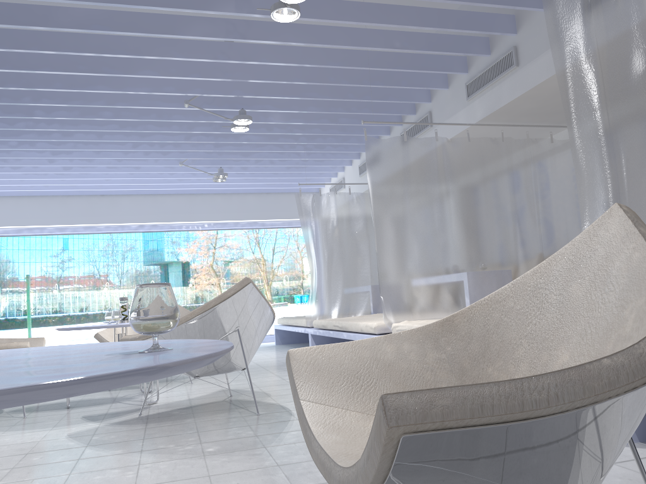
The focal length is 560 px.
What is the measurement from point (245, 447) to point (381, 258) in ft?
7.32

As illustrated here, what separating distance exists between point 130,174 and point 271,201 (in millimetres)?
2408

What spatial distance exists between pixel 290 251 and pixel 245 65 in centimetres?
665

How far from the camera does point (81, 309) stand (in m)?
9.93

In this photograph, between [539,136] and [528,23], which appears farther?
[539,136]

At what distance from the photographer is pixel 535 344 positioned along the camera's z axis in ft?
4.13

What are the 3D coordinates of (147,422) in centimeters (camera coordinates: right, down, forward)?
(-96, 99, 305)

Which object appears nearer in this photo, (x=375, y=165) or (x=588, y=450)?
(x=588, y=450)

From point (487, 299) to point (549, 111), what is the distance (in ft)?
11.8

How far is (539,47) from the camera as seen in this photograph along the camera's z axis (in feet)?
12.8

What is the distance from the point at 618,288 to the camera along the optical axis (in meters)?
1.08

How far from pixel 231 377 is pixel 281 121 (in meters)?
2.62

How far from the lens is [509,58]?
13.8 feet

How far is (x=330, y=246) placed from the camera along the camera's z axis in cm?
651

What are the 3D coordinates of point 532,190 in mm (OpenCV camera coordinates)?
(1775, -440, 4733)

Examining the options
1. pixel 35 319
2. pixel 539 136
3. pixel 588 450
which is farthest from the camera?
pixel 35 319

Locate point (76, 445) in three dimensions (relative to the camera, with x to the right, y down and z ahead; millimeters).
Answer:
(-1153, 952, 2619)

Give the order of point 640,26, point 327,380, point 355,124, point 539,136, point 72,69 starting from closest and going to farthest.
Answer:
point 327,380, point 640,26, point 72,69, point 539,136, point 355,124

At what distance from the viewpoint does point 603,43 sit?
2.31 m

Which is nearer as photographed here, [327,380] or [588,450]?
[588,450]

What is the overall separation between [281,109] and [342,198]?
1.57 metres

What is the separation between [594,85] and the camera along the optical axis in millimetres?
2211

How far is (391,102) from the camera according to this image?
18.8ft
